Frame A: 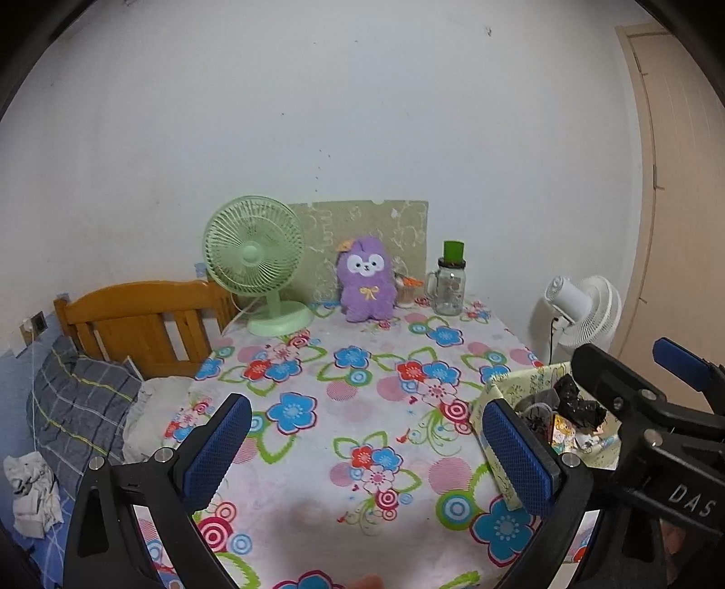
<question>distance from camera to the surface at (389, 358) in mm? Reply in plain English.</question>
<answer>The camera is 546 millimetres from the surface at (389, 358).</answer>
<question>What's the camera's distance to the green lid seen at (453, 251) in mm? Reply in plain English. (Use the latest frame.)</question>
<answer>The depth is 645 millimetres.</answer>
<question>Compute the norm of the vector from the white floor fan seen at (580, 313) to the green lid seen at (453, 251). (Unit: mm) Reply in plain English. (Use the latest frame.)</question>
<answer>I'd say 496 millimetres.</answer>
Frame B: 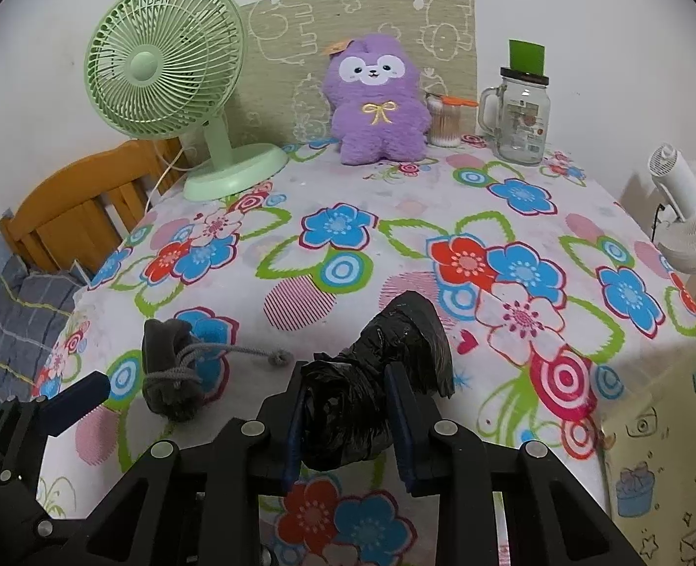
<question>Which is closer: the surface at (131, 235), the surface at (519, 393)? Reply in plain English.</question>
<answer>It's the surface at (519, 393).</answer>
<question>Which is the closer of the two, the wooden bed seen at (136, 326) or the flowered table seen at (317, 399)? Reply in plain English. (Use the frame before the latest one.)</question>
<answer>Should be the flowered table.</answer>
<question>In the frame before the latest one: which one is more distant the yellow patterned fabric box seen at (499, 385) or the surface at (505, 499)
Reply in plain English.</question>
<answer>The yellow patterned fabric box seen at (499, 385) is further away.</answer>
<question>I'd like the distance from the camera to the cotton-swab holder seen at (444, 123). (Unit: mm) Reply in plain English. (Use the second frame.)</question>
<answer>397 millimetres, roughly.</answer>
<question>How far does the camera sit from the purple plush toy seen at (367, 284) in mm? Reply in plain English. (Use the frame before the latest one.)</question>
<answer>Looks like 671 millimetres.</answer>
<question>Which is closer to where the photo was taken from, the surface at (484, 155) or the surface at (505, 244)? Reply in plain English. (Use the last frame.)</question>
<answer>The closer one is the surface at (505, 244).</answer>
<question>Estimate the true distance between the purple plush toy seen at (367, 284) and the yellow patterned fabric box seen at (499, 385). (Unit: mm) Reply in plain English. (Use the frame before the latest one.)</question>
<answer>I get 417 millimetres.</answer>
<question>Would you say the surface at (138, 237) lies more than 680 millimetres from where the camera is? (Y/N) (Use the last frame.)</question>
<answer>N</answer>
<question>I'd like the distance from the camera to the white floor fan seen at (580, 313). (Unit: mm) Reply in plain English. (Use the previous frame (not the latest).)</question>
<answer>Depth: 696 millimetres.</answer>
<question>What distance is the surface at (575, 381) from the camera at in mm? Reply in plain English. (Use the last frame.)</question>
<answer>Depth: 143 millimetres.</answer>
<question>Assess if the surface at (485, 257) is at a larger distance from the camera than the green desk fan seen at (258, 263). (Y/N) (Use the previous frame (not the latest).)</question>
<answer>Y</answer>
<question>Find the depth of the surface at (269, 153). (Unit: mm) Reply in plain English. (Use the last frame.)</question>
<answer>About 421 millimetres.</answer>
